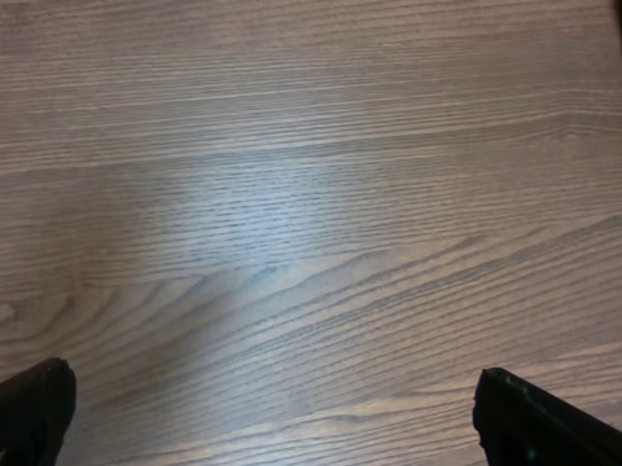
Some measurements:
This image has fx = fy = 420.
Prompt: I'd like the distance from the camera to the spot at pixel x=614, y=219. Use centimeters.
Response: Approximately 42.7 cm.

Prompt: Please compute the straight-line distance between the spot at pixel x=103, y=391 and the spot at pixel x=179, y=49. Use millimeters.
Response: Approximately 258 mm.

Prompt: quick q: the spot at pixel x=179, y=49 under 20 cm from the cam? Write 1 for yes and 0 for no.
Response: 0

